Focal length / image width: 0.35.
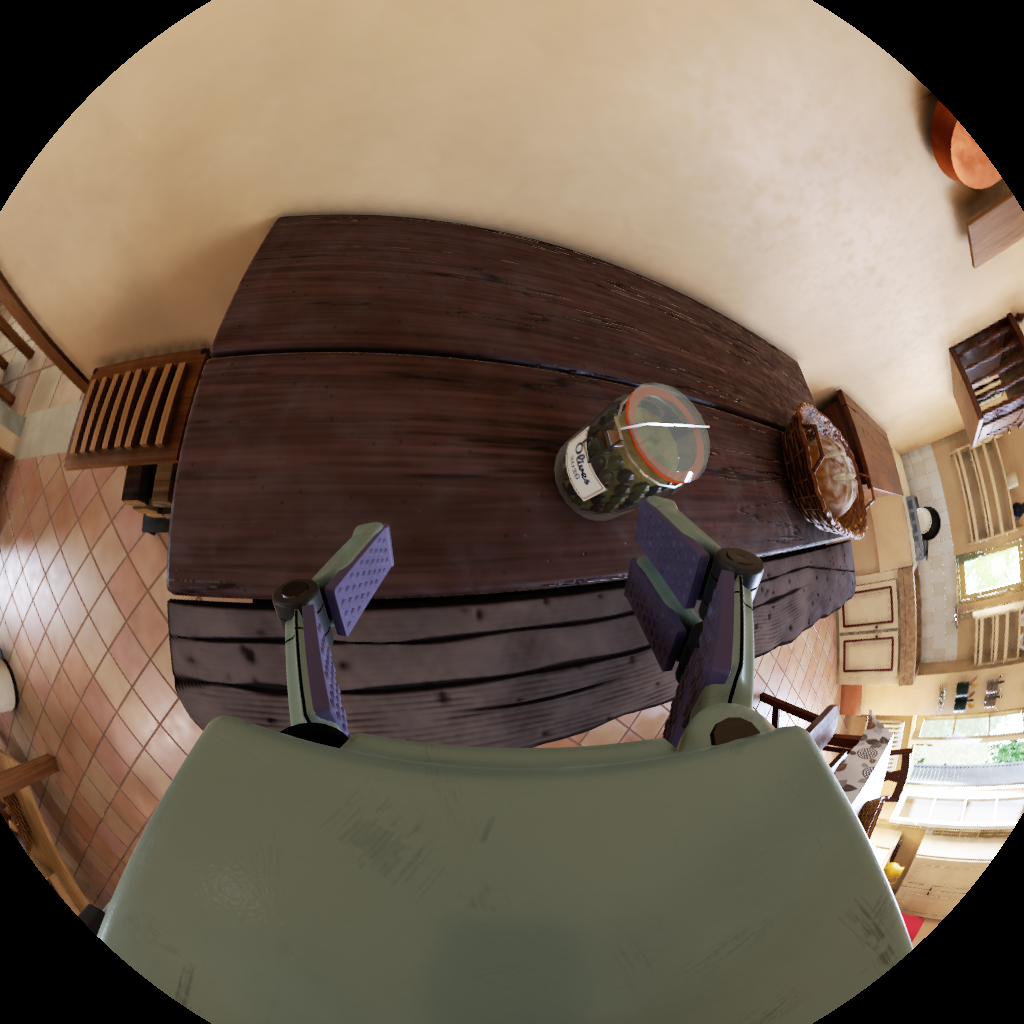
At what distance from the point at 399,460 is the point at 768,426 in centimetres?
72.3

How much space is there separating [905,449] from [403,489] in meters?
3.50

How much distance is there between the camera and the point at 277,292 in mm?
317

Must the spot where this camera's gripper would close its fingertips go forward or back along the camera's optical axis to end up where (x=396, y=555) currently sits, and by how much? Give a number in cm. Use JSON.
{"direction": "forward", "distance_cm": 17.6}

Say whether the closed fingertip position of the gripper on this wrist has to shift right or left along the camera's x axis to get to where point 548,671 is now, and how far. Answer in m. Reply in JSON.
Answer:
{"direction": "right", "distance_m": 0.036}

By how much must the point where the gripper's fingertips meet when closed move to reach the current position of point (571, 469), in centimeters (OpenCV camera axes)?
(5.7, -5.8, 20.7)

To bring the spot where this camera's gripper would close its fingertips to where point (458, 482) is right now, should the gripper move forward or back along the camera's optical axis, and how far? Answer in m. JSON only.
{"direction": "forward", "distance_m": 0.212}

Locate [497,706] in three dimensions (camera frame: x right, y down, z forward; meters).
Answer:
(-0.014, 0.183, 0.303)

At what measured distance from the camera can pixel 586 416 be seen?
0.42 meters

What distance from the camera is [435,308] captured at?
383 mm

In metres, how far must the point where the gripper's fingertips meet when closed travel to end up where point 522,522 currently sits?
0.23

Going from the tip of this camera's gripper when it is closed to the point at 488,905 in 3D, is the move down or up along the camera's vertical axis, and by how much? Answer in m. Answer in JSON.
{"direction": "down", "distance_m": 0.016}

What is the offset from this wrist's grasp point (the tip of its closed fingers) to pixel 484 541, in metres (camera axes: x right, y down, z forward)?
(-0.026, 0.011, 0.207)

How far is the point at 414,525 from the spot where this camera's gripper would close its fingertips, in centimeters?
20.8

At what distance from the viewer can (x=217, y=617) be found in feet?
0.76

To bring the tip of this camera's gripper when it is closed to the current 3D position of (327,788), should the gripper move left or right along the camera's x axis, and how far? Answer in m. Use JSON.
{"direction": "left", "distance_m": 0.019}

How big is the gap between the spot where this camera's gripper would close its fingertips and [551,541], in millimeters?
234

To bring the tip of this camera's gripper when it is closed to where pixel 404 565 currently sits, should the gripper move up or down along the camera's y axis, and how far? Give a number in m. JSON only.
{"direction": "down", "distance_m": 0.030}

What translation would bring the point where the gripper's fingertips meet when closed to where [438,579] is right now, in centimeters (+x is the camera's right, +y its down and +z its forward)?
(-6.6, 4.4, 18.4)

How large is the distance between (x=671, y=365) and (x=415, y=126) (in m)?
0.54
